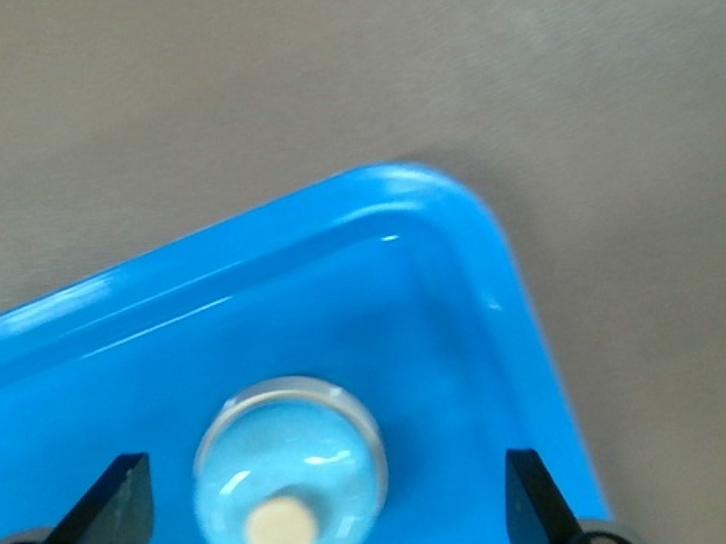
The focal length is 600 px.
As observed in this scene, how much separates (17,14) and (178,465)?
0.539ft

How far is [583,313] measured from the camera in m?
0.214

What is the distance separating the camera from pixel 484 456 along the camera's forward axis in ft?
0.719

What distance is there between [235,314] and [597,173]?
0.135 meters

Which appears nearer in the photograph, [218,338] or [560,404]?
[560,404]

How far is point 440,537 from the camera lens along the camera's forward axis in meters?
0.225

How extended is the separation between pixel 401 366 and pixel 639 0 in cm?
15.0

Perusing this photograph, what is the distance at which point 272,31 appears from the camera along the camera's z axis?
198 mm

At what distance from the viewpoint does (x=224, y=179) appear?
0.206m

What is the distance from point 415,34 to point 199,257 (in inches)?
4.05

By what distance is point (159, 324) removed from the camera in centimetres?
20.8

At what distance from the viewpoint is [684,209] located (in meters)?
0.209

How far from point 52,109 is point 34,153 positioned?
0.016m

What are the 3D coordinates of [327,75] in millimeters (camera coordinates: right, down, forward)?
(-12, -67, 201)

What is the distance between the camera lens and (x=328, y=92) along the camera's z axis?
0.201 m

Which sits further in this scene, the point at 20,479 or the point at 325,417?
the point at 20,479

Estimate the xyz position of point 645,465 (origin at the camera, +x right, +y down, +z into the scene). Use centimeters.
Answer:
(10.5, 7.1, 22.4)

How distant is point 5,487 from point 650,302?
9.45 inches

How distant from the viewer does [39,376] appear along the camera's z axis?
211mm

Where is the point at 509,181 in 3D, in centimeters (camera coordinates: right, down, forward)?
(5.1, -3.2, 20.7)
